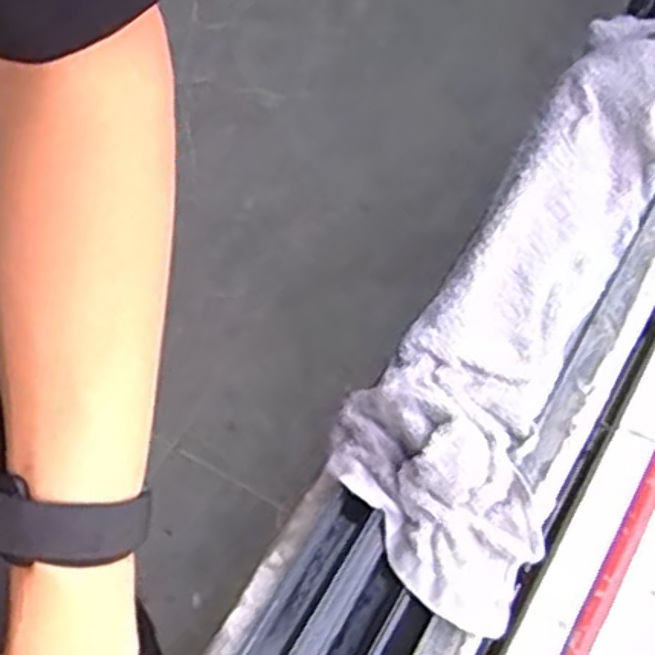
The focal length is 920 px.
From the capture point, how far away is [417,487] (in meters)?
0.490

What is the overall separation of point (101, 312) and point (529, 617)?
0.323 m

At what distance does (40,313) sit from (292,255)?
1328 millimetres

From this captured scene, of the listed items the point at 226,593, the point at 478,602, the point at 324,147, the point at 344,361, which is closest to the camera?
the point at 478,602

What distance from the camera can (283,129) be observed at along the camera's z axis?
1.716 metres

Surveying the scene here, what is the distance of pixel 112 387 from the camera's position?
0.336 m

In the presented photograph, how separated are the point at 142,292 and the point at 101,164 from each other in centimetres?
5.1

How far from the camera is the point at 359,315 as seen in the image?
1.536 m

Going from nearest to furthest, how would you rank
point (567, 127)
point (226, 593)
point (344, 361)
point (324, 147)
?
point (567, 127) < point (226, 593) < point (344, 361) < point (324, 147)

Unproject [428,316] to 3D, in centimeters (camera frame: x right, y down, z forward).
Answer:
(6.1, -0.6, 55.6)

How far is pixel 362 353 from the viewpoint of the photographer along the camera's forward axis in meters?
1.500

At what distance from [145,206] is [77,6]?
78 mm

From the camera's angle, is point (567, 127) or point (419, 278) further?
point (419, 278)

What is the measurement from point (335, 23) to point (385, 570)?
1.473 metres

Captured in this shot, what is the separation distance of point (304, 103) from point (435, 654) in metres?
1.377

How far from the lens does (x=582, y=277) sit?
595 millimetres

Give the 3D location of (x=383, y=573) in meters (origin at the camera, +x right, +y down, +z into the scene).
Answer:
(0.032, 0.137, 0.505)

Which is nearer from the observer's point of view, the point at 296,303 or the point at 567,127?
the point at 567,127

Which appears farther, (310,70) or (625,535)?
(310,70)

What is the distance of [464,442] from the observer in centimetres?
49.4

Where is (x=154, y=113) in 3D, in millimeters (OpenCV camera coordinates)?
(-60, -74, 322)

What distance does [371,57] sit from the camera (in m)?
1.782

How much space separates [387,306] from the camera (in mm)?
1523
